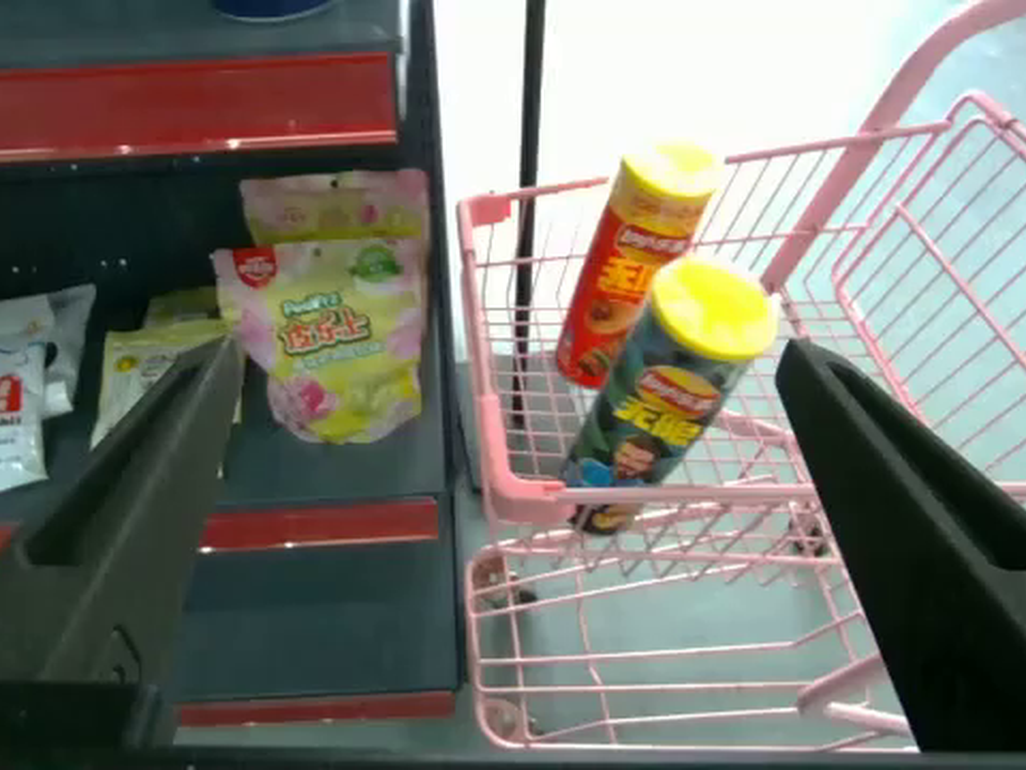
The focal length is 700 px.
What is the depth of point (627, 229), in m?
0.492
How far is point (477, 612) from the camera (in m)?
1.022
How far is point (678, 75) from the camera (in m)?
2.307
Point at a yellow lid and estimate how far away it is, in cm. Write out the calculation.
Pixel: (708, 302)
Endpoints: (655, 280), (772, 339)
Apparent size = √((772 − 655)² + (339 − 280)²) = 131 px
Physical size ≈ 6.6 cm
Distance from the camera = focal length × physical size / apparent size = 700 × 6.6 / 131 = 35.3 cm
